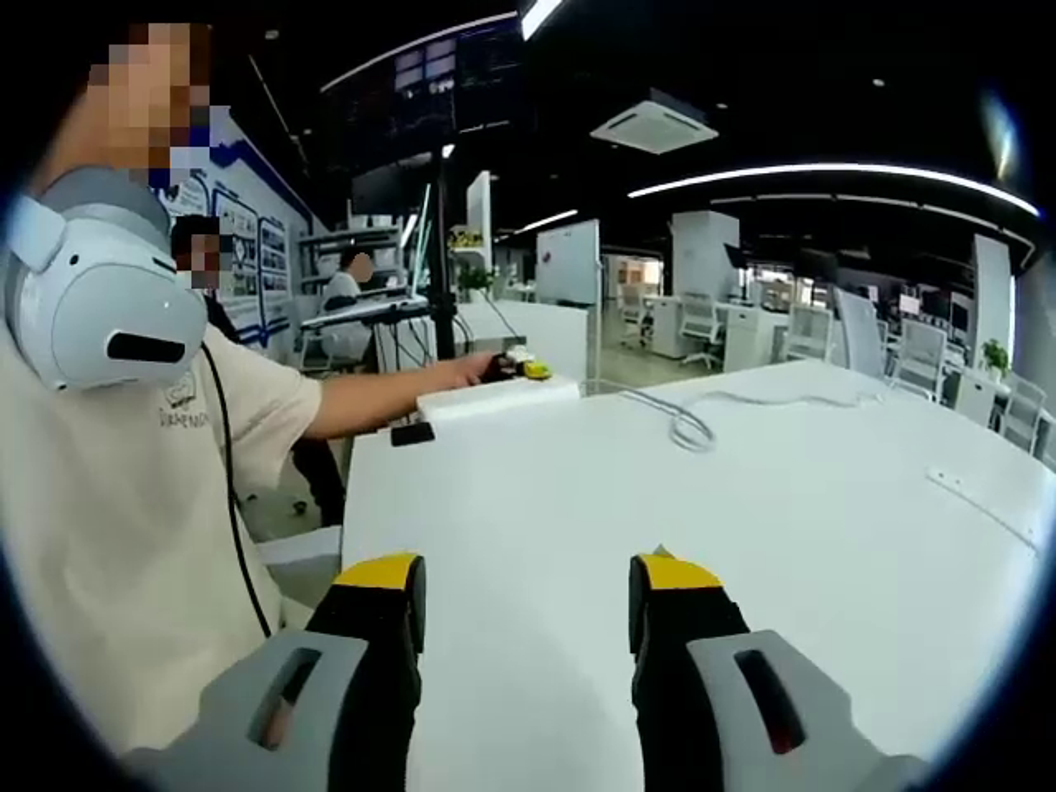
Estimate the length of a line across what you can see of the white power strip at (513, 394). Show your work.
Physical size ≈ 22.4 cm
Edges: (420, 410), (576, 384)
Size in the image = √((576 − 420)² + (410 − 384)²) = 158 px
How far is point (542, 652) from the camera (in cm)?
13.7
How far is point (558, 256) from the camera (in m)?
2.603
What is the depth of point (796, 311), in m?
2.533
